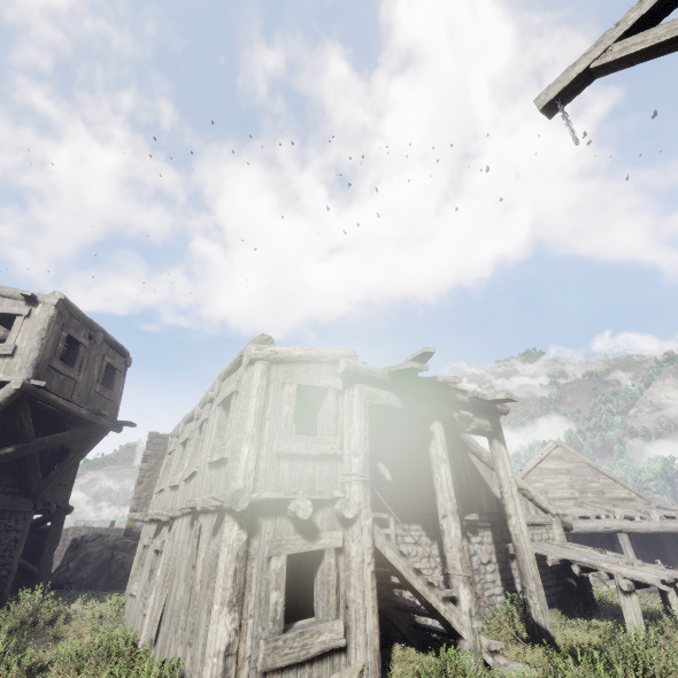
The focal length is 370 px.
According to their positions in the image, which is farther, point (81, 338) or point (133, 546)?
point (133, 546)

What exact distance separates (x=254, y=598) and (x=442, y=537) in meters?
4.01

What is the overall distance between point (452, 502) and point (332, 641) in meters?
3.45

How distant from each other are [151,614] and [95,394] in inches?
316

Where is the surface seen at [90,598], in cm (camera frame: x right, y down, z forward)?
(-864, 902, 1313)

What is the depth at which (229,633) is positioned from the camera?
16.3 ft

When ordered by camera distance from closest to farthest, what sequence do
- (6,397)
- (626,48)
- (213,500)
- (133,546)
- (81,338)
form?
(626,48) → (213,500) → (6,397) → (81,338) → (133,546)

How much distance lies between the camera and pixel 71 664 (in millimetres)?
6228

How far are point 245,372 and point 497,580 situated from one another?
9342 mm

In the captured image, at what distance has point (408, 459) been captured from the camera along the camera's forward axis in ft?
34.3

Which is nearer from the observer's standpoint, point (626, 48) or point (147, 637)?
point (626, 48)

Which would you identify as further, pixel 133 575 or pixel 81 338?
pixel 81 338

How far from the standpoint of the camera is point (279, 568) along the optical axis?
566 cm

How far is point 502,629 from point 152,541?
958cm

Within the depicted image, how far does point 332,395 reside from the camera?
7.51 m

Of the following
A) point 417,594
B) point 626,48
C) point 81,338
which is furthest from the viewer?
point 81,338

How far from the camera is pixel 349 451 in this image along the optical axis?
7.11 m

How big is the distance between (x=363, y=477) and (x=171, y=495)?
6517 millimetres

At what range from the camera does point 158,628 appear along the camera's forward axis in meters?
7.33

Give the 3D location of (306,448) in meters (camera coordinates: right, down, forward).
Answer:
(-0.58, 1.99, 6.73)

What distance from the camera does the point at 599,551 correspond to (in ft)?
36.4

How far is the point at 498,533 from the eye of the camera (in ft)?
36.5

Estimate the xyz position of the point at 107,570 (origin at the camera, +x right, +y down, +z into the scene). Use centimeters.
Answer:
(-1047, 1049, 1706)
